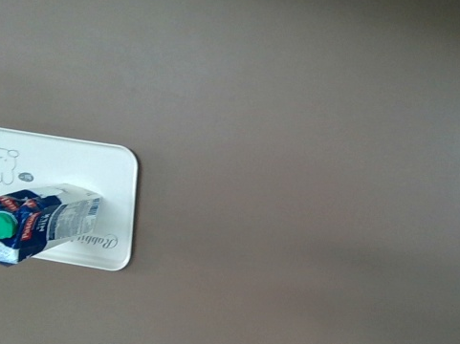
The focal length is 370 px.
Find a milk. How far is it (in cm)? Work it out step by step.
Location: (36, 221)
Edges: (26, 189), (41, 252)
Size in the image = √((41 − 26)² + (252 − 189)²) = 65 px
Actual size ≈ 9.0 cm
Depth = focal length × actual size / size in the image = 370 × 9.0 / 65 = 51.2 cm
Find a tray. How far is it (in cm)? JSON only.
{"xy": [60, 154], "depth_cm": 63.2}
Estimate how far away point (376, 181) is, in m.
0.59
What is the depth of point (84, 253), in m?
0.67
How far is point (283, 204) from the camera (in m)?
0.61
